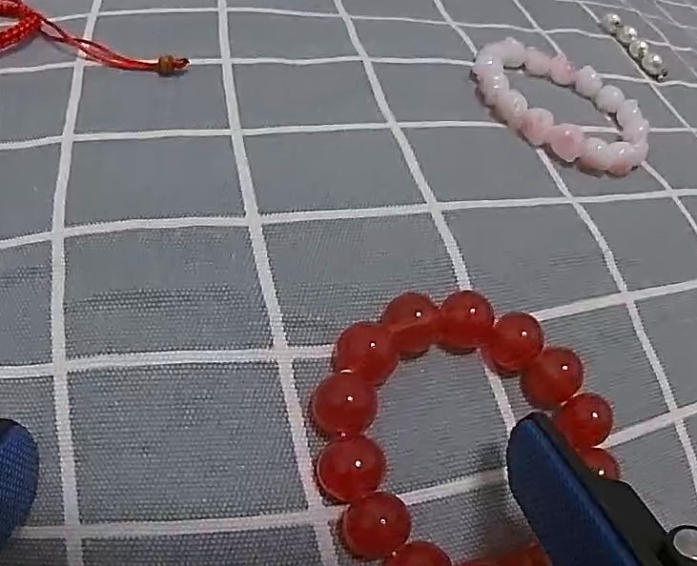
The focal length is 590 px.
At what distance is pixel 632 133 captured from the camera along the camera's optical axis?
0.20m

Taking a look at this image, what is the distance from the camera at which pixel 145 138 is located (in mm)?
158

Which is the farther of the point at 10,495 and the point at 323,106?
the point at 323,106

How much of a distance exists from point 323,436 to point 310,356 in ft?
0.06

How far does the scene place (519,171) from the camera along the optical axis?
0.590 feet

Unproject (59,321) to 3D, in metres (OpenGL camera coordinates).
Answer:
(-0.065, -0.009, -0.120)

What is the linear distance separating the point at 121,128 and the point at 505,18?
0.624 ft

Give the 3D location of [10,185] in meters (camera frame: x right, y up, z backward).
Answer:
(-0.091, 0.027, -0.138)

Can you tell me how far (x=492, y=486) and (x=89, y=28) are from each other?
0.656ft

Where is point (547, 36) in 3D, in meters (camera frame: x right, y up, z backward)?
(0.098, 0.116, -0.252)

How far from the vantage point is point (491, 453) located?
12.7cm

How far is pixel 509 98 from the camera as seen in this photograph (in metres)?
0.19

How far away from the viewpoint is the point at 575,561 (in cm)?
8.4

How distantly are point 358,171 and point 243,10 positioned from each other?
9.9 cm

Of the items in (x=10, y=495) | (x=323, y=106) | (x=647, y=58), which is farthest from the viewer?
(x=647, y=58)

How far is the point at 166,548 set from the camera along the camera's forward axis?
10.0 cm

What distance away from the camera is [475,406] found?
0.13m

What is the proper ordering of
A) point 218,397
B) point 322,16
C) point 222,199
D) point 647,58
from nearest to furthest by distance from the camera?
1. point 218,397
2. point 222,199
3. point 322,16
4. point 647,58

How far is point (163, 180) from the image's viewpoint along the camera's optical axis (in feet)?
0.49

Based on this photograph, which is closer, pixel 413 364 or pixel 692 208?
pixel 413 364

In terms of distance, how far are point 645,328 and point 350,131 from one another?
0.11m

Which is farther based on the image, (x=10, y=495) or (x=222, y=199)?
(x=222, y=199)

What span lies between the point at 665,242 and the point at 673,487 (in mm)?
83
